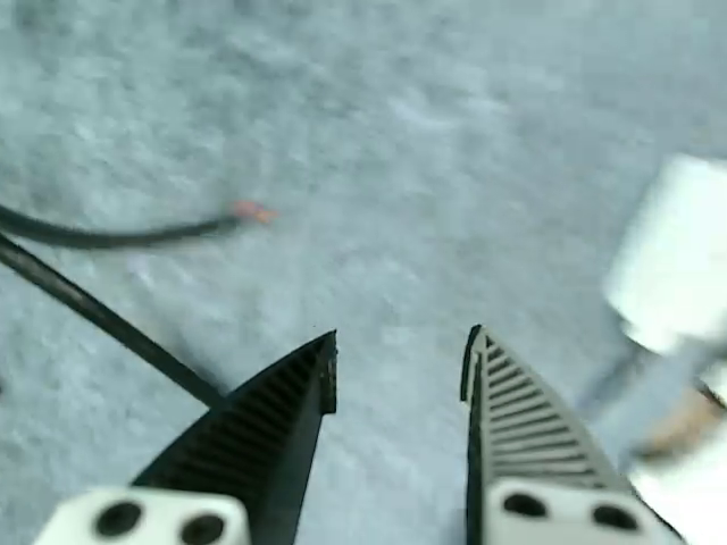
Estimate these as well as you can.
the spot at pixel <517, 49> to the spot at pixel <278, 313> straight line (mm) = 97
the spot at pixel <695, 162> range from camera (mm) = 155
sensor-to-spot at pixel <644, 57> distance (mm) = 133
